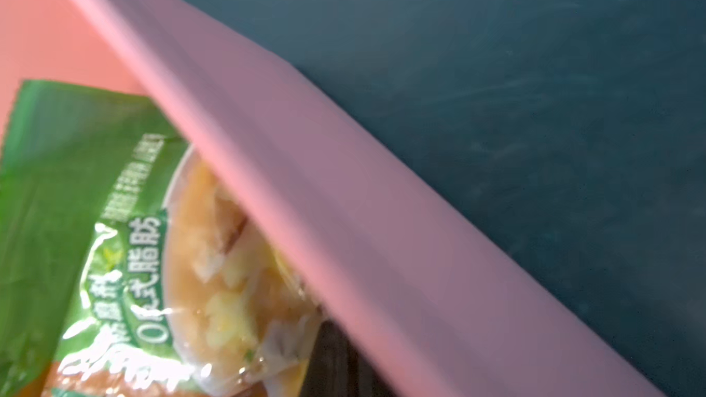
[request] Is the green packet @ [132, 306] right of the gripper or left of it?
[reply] left
